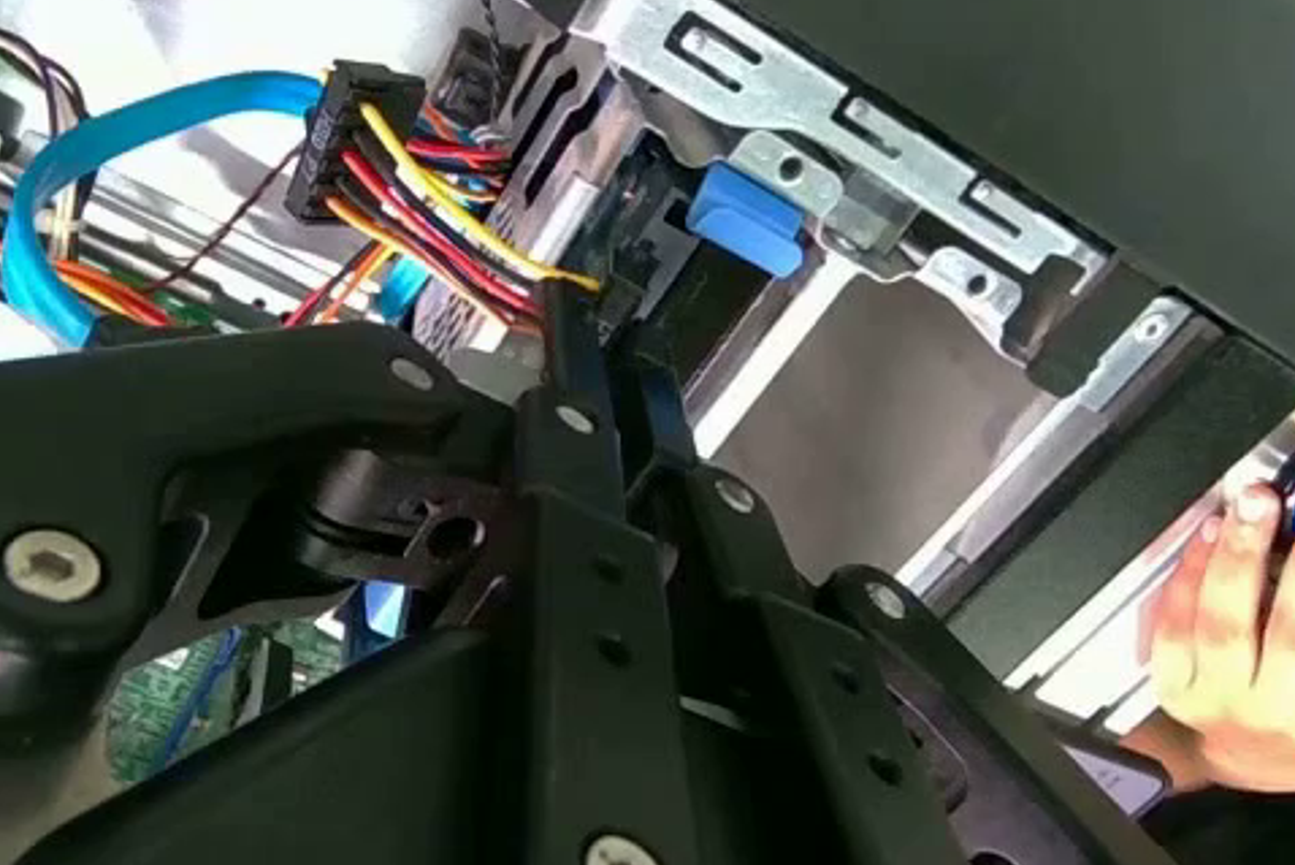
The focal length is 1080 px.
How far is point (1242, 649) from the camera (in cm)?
37.3
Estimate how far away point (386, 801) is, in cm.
7.1
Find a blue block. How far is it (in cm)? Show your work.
Pixel: (738, 215)
Endpoints: (698, 193), (801, 248)
Apparent size = √((801 - 698)² + (248 - 193)²) = 117 px
Actual size ≈ 1.6 cm
Depth = focal length × actual size / apparent size = 1080 × 1.6 / 117 = 14.8 cm
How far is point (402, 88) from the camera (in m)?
0.155
